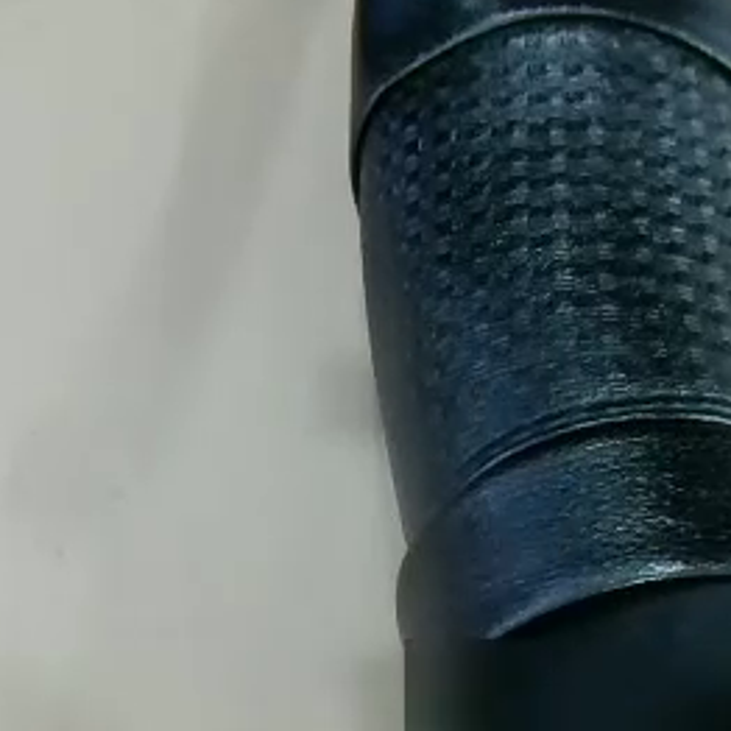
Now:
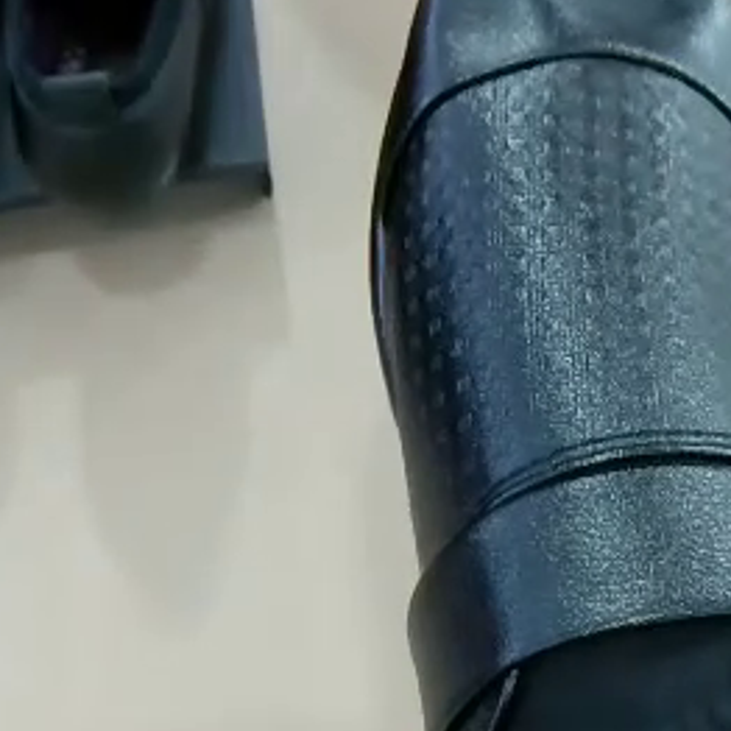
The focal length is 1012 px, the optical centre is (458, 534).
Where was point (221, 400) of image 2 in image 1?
[236, 49]
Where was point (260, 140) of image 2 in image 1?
out of view
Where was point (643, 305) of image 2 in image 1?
moved
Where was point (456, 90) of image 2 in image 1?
moved
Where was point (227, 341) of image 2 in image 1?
out of view
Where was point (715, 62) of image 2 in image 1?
moved
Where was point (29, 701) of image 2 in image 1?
out of view
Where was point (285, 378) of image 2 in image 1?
hidden
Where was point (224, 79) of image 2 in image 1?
out of view
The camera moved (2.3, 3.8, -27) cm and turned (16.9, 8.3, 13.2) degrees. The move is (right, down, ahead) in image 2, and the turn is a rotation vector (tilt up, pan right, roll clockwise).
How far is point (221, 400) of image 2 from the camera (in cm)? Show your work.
Match in image 1: (236, 49)
Lens distortion: too large to triangulate
Depth ≈ 46.8 cm
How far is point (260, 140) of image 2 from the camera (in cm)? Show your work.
Match in image 1: out of view, so can't triangulate
Depth ≈ 43.2 cm
